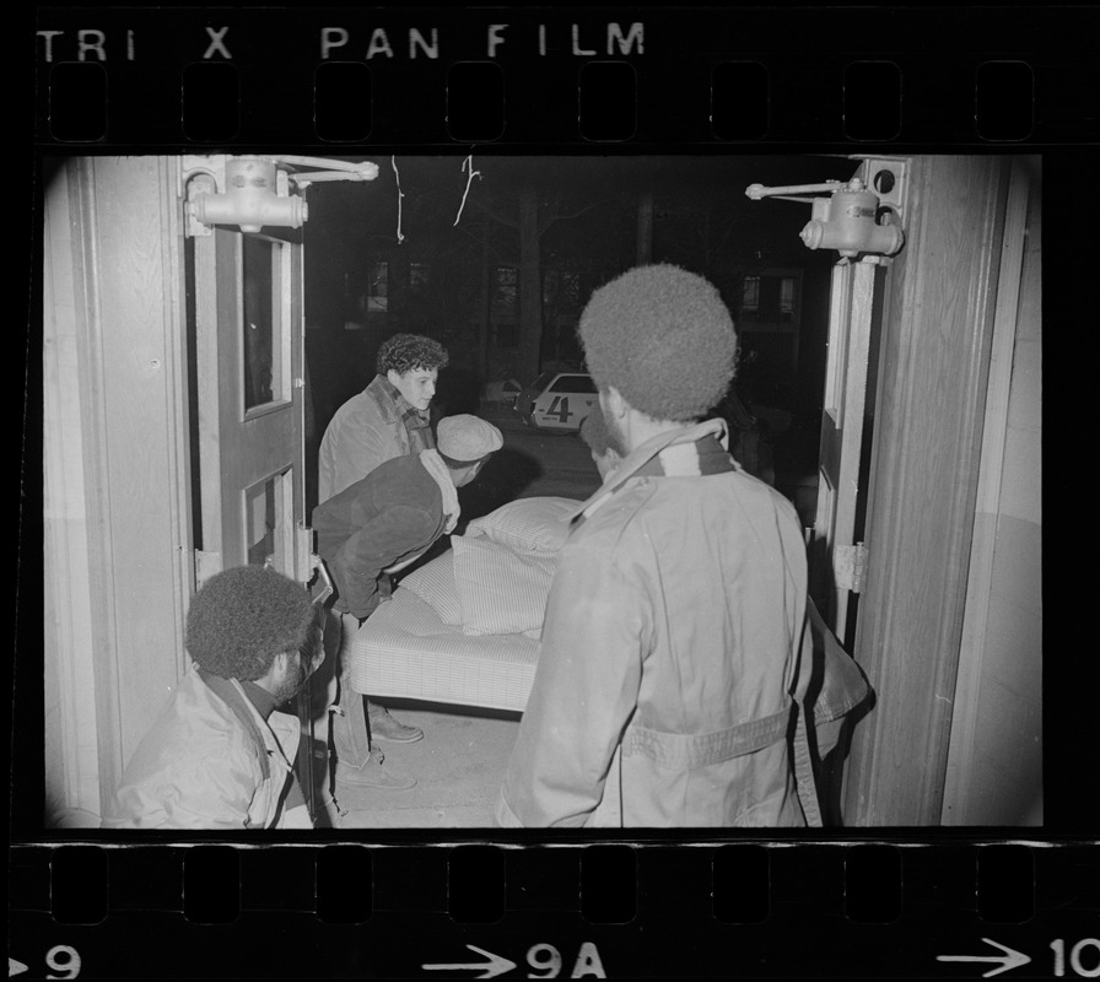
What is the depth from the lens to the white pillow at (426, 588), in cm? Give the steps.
Edge pixels: (448, 548), (448, 626)
Real size across the view ≈ 20.8 cm
Size in pixels = 626 - 548 = 78 px
Focal length ≈ 970 px
Depth = focal length × real size / size in pixels = 970 × 20.8 / 78 = 258.7 cm
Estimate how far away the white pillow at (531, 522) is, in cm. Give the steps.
Edge pixels: (469, 523), (567, 536)
Real size across the view ≈ 26.4 cm
Size in pixels = √((567 - 469)² + (536 - 523)²) = 99 px
Depth = focal length × real size / size in pixels = 970 × 26.4 / 99 = 258.7 cm
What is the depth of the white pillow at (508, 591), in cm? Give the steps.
Edge pixels: (453, 573), (553, 573)
Real size across the view ≈ 25.7 cm
Size in pixels = 553 - 453 = 100 px
Depth = focal length × real size / size in pixels = 970 × 25.7 / 100 = 249.3 cm
